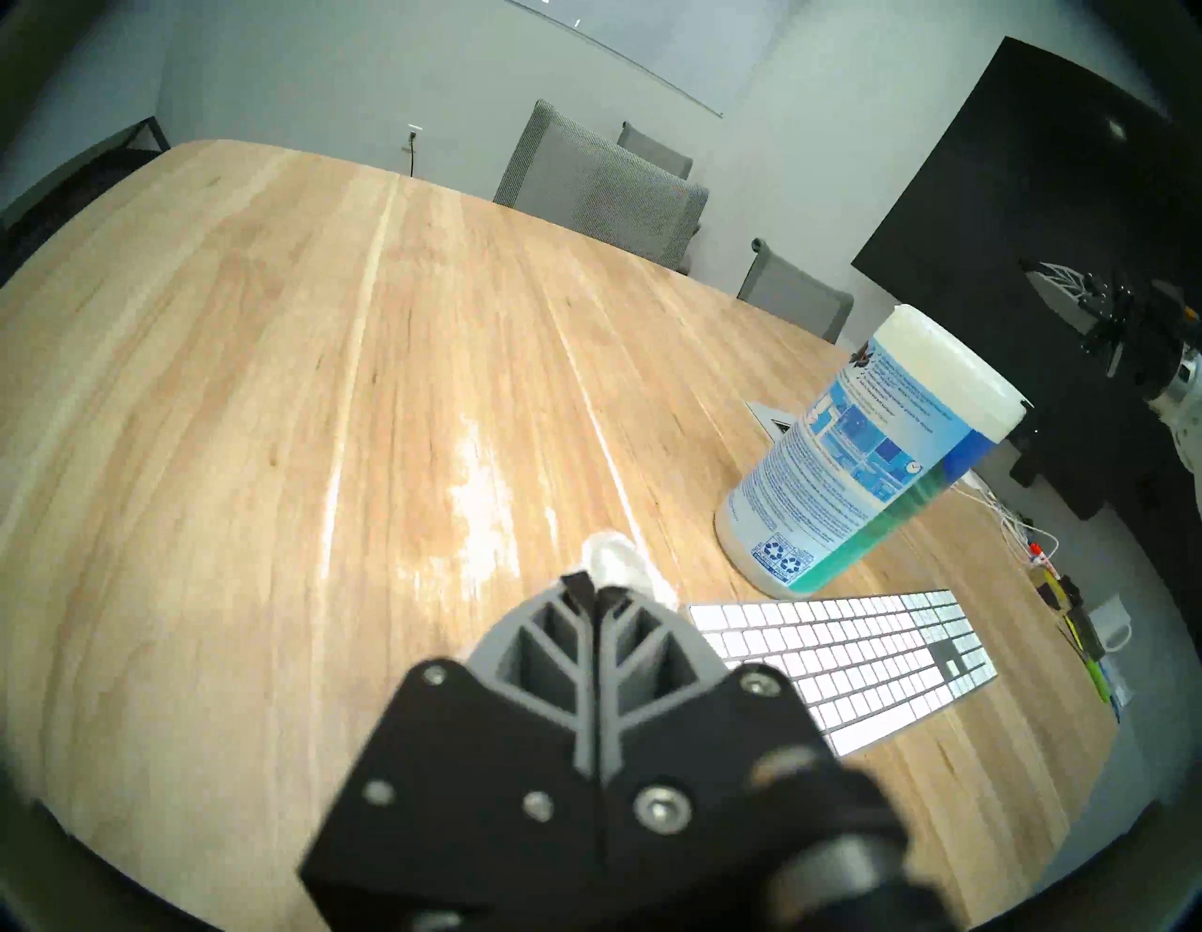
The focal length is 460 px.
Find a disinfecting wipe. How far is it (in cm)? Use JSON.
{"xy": [916, 409], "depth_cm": 24.5}
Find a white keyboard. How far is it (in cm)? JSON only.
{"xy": [874, 664], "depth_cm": 33.3}
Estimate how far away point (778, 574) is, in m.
0.327
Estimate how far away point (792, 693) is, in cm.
7.3
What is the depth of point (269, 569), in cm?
19.6
